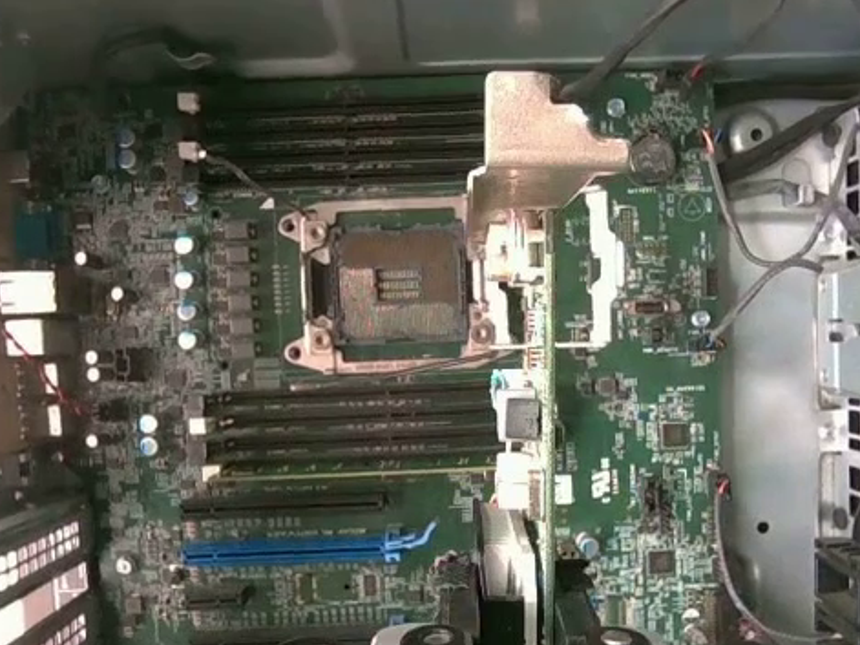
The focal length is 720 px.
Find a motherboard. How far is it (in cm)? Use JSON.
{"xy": [309, 382], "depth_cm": 32.0}
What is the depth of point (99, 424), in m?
0.316
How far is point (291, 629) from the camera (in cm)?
32.6
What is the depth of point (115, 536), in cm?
32.3
